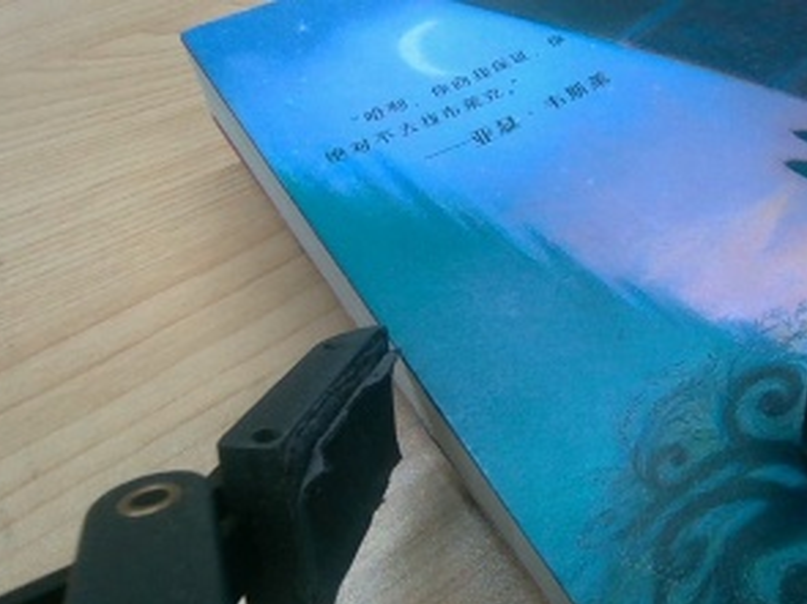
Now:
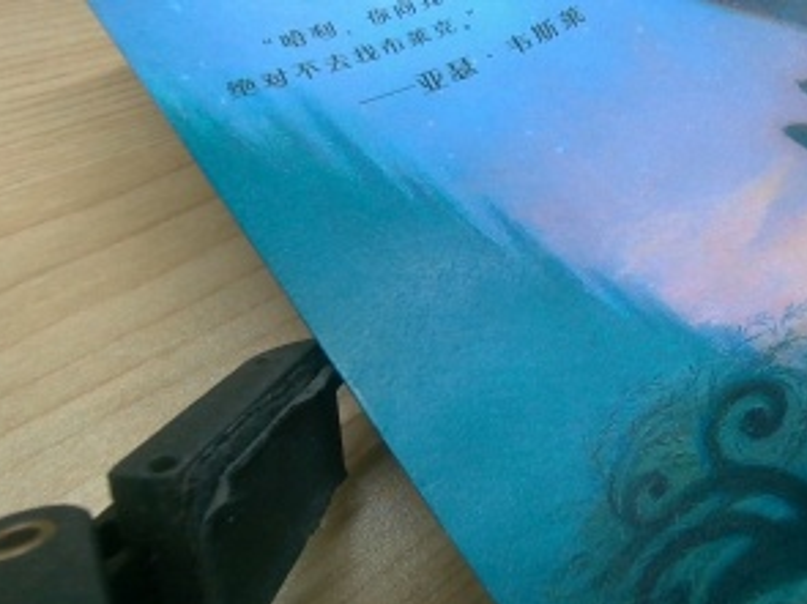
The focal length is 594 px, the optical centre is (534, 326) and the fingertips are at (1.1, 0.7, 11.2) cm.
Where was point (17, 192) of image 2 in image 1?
[156, 265]
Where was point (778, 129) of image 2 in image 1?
[780, 163]
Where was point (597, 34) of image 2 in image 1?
[621, 91]
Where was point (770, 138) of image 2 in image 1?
[774, 169]
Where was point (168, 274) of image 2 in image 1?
[260, 320]
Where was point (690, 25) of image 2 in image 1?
[699, 86]
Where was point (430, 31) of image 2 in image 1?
[482, 98]
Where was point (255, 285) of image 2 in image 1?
[327, 324]
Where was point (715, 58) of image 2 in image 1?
[722, 110]
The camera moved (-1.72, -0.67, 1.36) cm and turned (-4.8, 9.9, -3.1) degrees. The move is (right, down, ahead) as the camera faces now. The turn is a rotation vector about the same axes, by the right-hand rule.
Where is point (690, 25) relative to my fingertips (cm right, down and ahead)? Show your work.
Same point in image 1: (699, 86)
Lens distortion: small
With the camera's turn undone = (699, 86) rotated by (4.8, -9.9, 3.1) degrees = (610, 42)
Disparity in x = 610 − 690 = -80 px
Pixels from centre = 610 − 534 = 76 px
Depth = (focal length × move right − pixels from centre × move ahead) ÷ disparity = (594 × (-1.72) − 76 × 1.36) ÷ (-80) = (-1021.68 − 103.36) ÷ (-80) = -1125.04 ÷ (-80) = 14.1 cm
Right of the camera = (x − centre x) × depth ÷ focal length = (690 − 534) × 14.1 ÷ 594 = 3.7 cm
Down from the camera = (y − centre y) × depth ÷ focal length = (25 − 326) × 14.1 ÷ 594 = -7.1 cm
From the fingertips = (right, down, depth) − fingertips = (3.7, -7.1, 14.1) − (1.1, 0.7, 11.2) = (2.6, -7.8, 2.9) cm
Between the fingers? no
